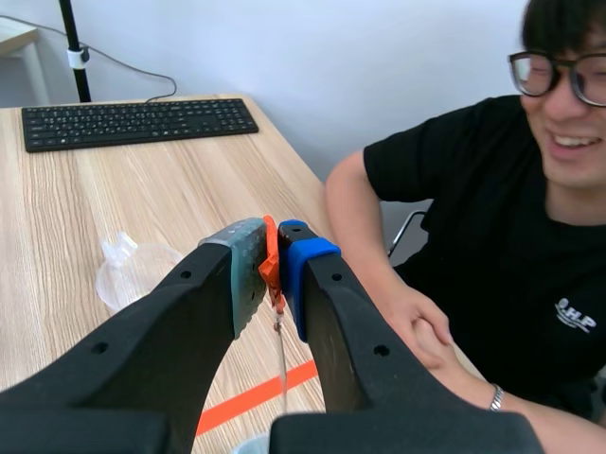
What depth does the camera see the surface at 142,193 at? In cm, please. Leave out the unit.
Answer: 60.2
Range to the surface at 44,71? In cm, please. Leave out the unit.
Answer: 94.7
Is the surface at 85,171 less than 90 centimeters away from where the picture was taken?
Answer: Yes.
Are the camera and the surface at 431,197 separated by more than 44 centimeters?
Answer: Yes.
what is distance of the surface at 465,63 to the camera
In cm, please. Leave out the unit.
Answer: 76.0
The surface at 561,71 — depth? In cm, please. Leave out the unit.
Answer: 31.8
